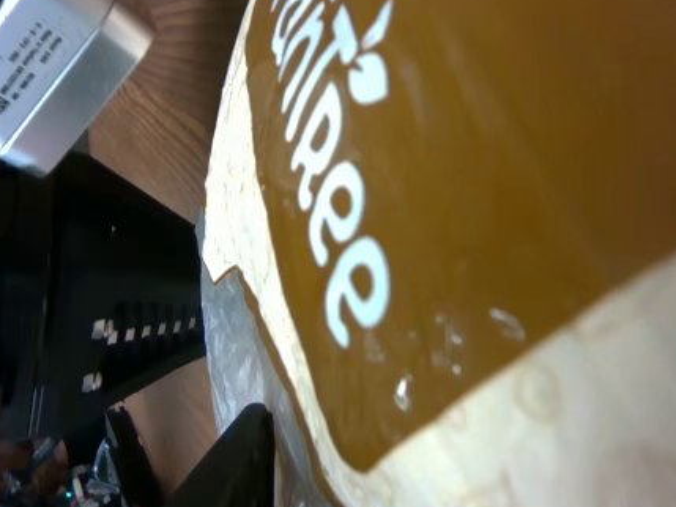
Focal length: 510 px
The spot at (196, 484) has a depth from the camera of 0.066 metres.
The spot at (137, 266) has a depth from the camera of 0.149 metres.
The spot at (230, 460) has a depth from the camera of 0.073 metres.
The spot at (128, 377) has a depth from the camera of 0.161 metres.
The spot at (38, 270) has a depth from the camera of 0.129 metres.
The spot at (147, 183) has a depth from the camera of 0.325 metres.
